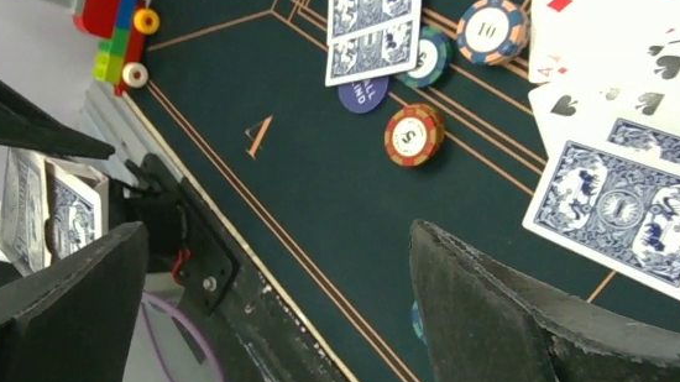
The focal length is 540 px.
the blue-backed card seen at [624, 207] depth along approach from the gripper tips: 0.10m
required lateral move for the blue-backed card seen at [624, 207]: right
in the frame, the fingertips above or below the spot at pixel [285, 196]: below
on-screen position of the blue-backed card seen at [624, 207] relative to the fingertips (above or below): above
